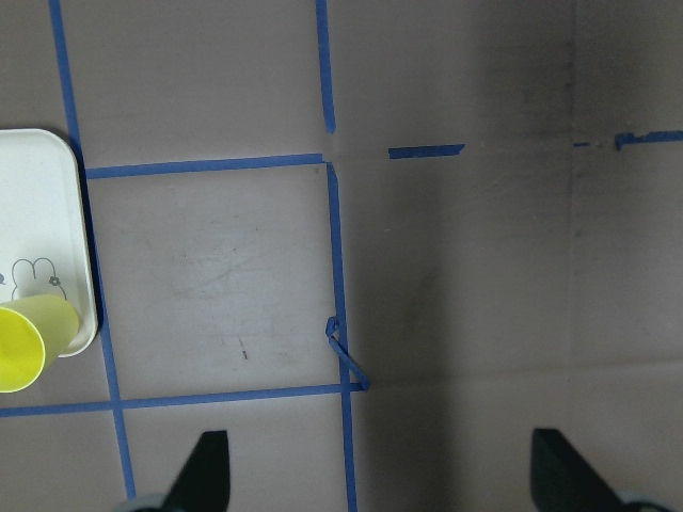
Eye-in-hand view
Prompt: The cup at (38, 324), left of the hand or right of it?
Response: Left

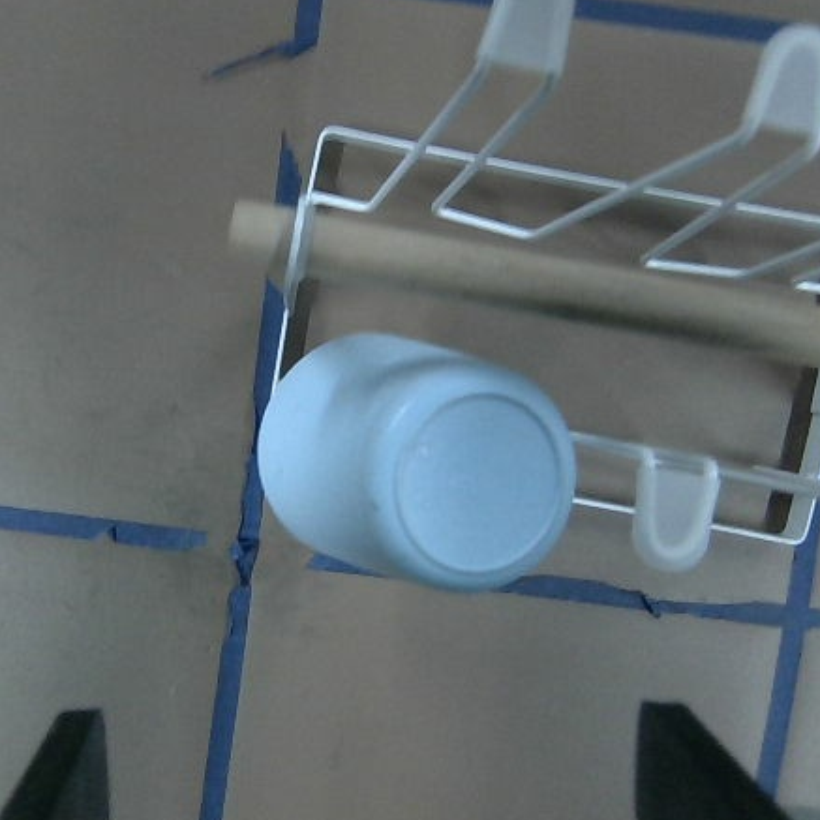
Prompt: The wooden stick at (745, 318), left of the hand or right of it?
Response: Right

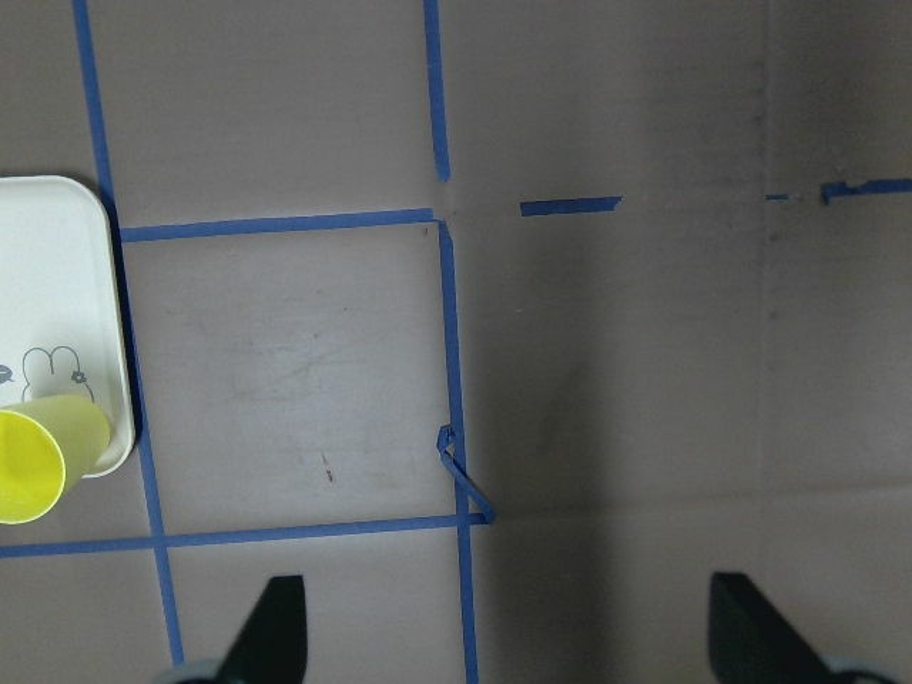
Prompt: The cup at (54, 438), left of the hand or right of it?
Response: Left

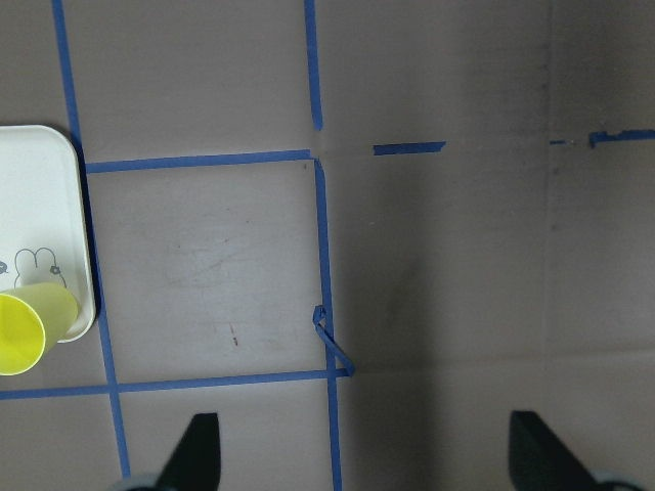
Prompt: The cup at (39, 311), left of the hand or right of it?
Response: Left

